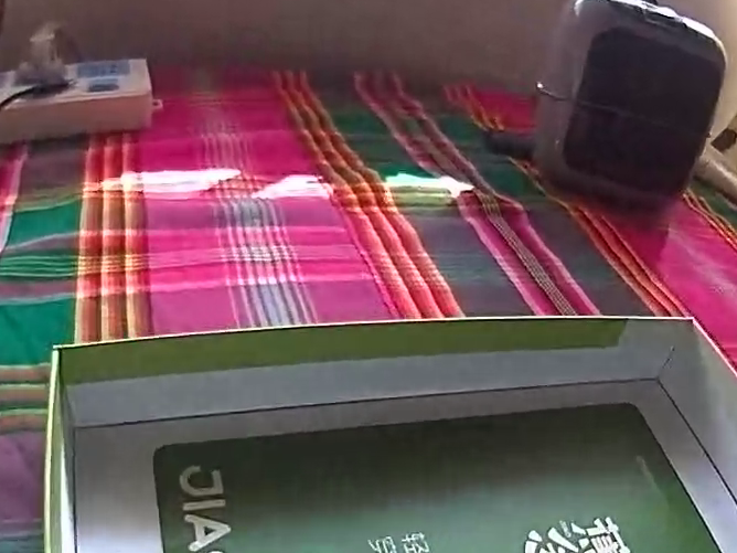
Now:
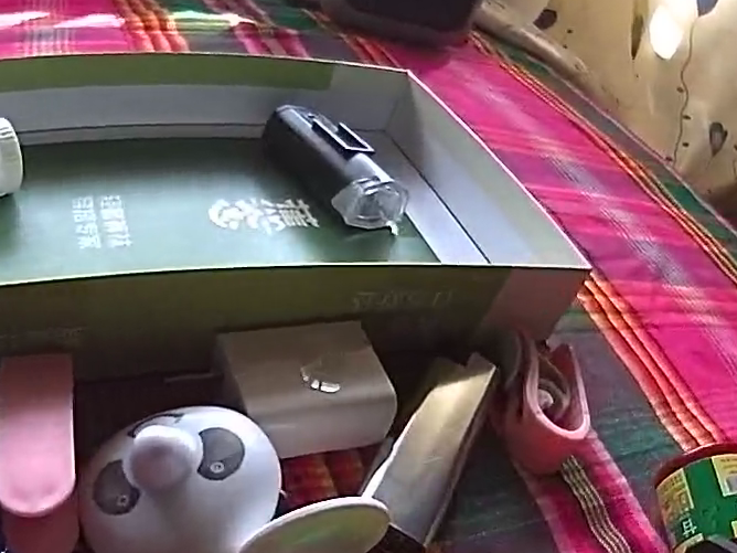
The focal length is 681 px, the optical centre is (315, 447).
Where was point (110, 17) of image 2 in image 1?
[313, 179]
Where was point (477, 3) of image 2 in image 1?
[696, 162]
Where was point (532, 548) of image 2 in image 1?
out of view
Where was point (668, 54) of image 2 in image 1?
out of view
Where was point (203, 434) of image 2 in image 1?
out of view
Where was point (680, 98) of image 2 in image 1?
out of view
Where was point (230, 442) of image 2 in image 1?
out of view
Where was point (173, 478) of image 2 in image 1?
out of view
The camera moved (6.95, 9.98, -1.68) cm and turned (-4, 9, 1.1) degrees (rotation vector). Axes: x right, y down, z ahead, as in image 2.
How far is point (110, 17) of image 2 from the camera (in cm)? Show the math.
Same point in image 1: (313, 179)
Lens distortion: too large to triangulate
Estimated depth ~ 34.4 cm
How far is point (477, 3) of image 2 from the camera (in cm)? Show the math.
Same point in image 1: (696, 162)
Lens distortion: too large to triangulate
Estimated depth ~ 39.8 cm
